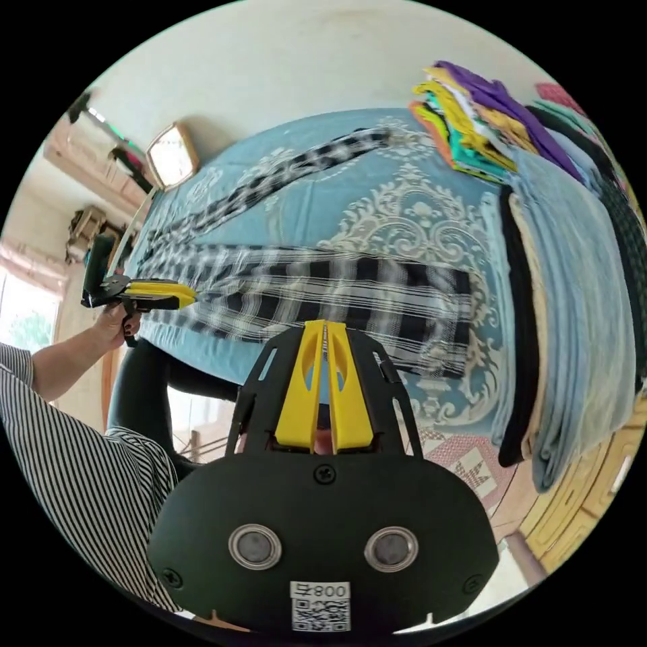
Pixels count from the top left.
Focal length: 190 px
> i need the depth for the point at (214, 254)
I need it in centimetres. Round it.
about 40 cm
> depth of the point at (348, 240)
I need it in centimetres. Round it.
about 31 cm
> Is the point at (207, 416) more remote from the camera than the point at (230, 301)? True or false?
true
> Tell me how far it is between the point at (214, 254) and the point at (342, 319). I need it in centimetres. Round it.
about 37 cm
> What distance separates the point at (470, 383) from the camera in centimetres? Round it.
about 20 cm
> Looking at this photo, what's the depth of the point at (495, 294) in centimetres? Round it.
about 22 cm
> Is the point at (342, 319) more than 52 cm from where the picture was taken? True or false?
false
